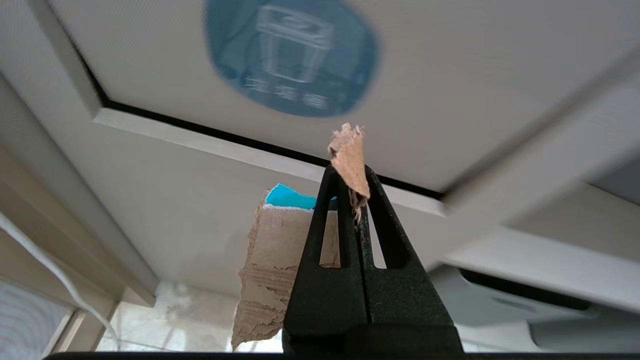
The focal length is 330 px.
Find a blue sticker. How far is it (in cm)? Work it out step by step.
Location: (294, 48)
Opposite edges: (211, 58), (376, 58)
Apparent span = 376 − 211 = 165 px
Real span ≈ 9.9 cm
Depth = focal length × real span / apparent span = 330 × 9.9 / 165 = 19.8 cm
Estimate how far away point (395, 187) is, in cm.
29.0
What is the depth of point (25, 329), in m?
0.457
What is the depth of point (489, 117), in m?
0.205
